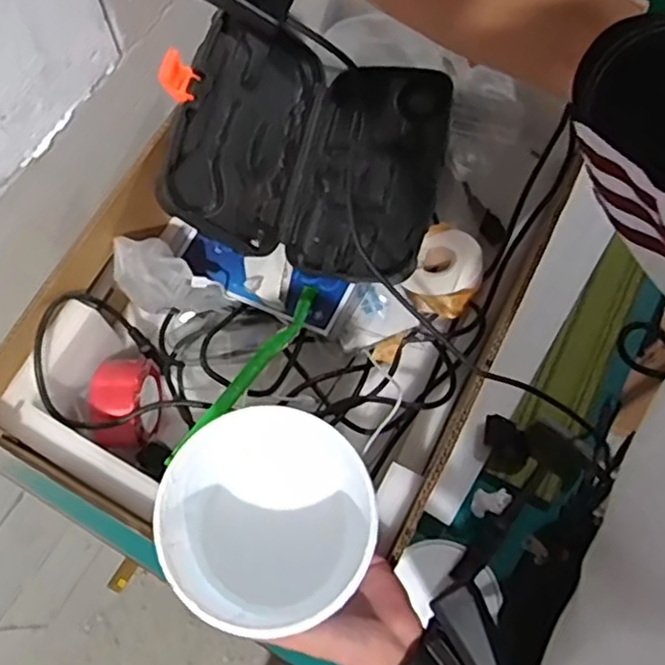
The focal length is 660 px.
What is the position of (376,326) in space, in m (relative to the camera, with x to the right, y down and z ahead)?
(0.046, -0.006, 0.692)

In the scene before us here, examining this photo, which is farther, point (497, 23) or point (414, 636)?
point (414, 636)

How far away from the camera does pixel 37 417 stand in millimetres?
575

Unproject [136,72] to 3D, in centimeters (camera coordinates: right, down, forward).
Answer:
(-20.9, -27.7, 70.3)

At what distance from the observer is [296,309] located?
67.9 cm

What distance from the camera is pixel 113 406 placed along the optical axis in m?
0.63

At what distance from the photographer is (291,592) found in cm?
45.1

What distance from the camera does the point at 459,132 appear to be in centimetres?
79.5

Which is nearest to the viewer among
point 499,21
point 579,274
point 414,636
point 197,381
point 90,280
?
point 499,21

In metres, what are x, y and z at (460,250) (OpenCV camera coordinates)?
(0.141, -0.090, 0.729)

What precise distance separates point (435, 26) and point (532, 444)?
1.591 ft

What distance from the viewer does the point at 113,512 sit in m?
0.53

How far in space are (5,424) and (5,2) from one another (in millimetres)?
341

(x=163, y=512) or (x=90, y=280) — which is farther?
(x=90, y=280)

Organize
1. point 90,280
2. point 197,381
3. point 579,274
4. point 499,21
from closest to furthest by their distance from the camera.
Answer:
point 499,21
point 90,280
point 197,381
point 579,274

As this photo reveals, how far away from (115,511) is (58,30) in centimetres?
40.4

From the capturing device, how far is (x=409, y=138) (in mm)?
707

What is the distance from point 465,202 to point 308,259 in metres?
0.25

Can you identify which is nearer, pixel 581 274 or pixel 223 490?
pixel 223 490

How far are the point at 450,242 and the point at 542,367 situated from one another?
7.24 inches

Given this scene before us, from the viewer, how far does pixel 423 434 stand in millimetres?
660

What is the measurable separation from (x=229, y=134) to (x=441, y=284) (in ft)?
0.89

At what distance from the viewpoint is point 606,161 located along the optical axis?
0.37 meters
